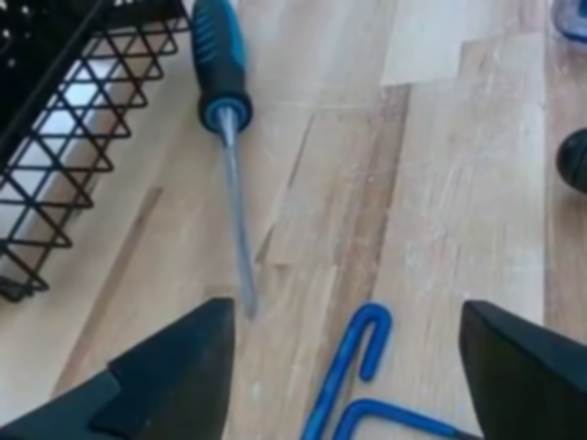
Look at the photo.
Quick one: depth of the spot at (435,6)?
Looks like 358 millimeters.

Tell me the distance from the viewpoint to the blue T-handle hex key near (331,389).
The depth is 227 millimeters.

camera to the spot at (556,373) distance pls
The depth is 73 millimeters.

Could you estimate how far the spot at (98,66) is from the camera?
I'd estimate 437 millimeters.

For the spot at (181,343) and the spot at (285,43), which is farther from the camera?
My answer is the spot at (285,43).

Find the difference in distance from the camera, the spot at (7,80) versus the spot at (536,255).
About 144 millimeters further away.

